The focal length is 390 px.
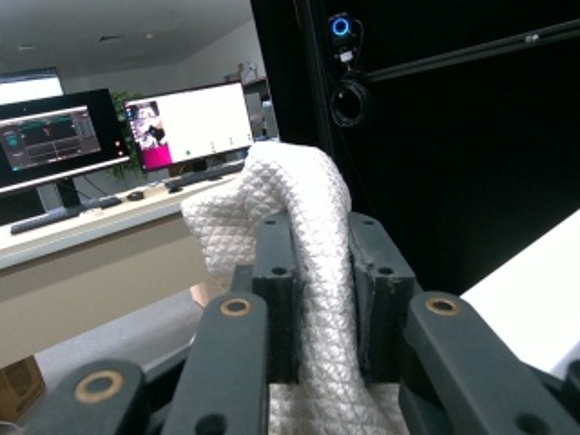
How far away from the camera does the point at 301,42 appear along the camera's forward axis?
147.8 centimetres

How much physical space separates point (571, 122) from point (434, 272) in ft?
2.21

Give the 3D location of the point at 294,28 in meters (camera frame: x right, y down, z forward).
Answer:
(0.017, -0.704, 1.457)

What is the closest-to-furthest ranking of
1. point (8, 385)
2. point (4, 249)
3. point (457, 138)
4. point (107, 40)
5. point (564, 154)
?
point (564, 154)
point (457, 138)
point (4, 249)
point (8, 385)
point (107, 40)

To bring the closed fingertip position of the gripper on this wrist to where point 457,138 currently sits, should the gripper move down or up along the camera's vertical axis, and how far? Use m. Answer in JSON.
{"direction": "up", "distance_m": 0.253}

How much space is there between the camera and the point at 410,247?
150.9 centimetres

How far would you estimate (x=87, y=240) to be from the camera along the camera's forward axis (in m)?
1.47

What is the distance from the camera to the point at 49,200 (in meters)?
3.79

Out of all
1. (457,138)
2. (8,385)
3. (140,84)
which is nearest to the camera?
(457,138)

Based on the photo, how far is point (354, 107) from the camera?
4.779 ft

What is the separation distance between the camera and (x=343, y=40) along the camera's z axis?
1.38 metres

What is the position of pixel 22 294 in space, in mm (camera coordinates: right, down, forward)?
(-970, 280, 1405)

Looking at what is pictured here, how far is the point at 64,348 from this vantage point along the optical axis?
210.8cm

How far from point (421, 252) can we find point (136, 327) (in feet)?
5.28

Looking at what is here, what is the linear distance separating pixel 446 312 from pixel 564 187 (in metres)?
1.21

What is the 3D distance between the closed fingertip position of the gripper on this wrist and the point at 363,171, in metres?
1.48

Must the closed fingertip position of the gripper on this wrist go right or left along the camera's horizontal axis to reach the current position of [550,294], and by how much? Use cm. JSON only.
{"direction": "right", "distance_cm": 6.1}

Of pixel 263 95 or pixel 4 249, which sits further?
pixel 263 95

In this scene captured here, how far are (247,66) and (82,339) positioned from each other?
5.07 meters

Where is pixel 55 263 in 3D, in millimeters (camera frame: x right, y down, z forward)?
(-873, 172, 1444)

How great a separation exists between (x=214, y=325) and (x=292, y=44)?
1.55 m

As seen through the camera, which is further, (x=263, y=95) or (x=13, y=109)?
(x=263, y=95)

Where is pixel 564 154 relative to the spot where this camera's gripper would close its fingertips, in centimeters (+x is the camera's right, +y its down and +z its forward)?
(70.7, -17.0, 91.1)

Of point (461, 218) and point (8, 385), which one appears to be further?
point (8, 385)

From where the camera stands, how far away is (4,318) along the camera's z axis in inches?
54.64

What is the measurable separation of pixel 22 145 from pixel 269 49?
113.1cm

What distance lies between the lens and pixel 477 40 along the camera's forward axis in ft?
3.58
